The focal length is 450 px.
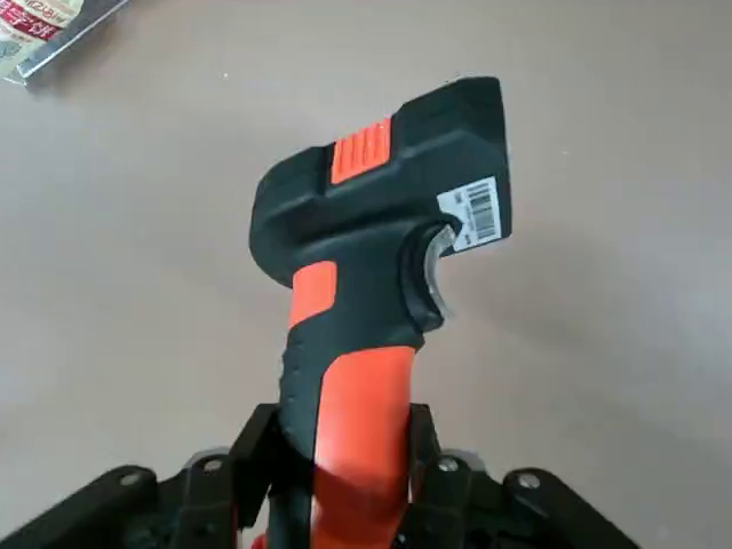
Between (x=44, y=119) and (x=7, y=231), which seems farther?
(x=7, y=231)

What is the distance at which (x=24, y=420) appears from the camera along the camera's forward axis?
0.581m

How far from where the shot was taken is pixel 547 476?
0.332ft

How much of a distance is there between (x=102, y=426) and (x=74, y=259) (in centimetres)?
20.8

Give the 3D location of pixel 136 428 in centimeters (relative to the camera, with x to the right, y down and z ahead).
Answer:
(-27.9, 17.8, 53.2)

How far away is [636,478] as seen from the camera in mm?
381

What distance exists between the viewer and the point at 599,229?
36.8cm

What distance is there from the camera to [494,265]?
1.299ft

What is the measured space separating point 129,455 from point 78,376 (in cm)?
11.8

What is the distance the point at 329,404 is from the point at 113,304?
476 millimetres

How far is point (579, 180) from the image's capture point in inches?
14.50

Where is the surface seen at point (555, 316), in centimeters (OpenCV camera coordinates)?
(16.3, 3.1, 38.6)

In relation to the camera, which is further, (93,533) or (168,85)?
(168,85)

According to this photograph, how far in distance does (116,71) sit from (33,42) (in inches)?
3.41

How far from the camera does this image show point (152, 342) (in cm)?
51.0

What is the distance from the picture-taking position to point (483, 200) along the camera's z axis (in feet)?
0.484

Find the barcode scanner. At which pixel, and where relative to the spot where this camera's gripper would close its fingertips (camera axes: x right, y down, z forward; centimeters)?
(382, 276), offset (1.3, -5.2, -0.9)

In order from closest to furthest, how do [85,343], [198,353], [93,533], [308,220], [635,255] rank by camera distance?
[93,533]
[308,220]
[635,255]
[198,353]
[85,343]
